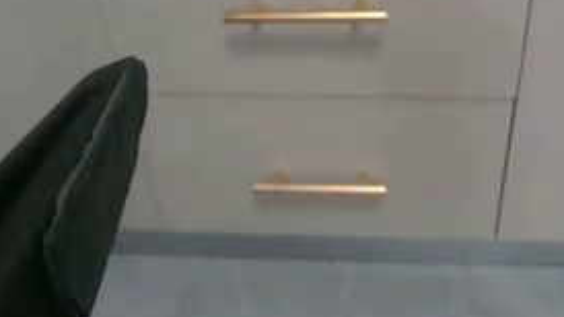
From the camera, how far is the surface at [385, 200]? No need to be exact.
35 in
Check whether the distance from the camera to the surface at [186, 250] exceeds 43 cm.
Yes
